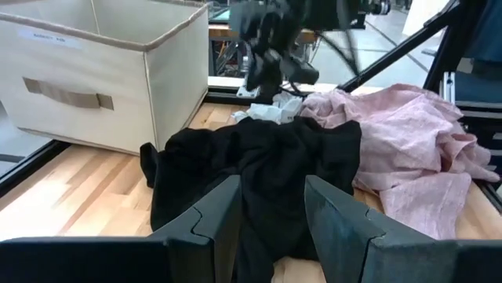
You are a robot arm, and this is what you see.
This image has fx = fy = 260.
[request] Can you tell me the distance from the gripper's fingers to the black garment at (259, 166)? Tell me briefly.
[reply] About 231 mm from the black garment at (259, 166).
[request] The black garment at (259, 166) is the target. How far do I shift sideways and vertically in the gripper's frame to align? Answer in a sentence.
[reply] Move the gripper 3 mm left and 88 mm down.
